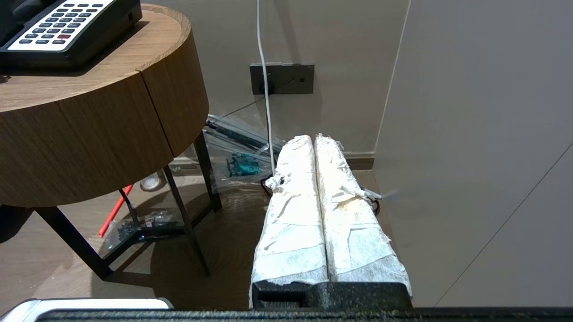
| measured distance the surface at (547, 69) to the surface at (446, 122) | 21.0 cm. |
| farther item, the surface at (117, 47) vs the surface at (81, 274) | The surface at (81, 274). |
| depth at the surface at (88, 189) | 39.6 cm. |
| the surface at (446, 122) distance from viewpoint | 51.7 cm. |
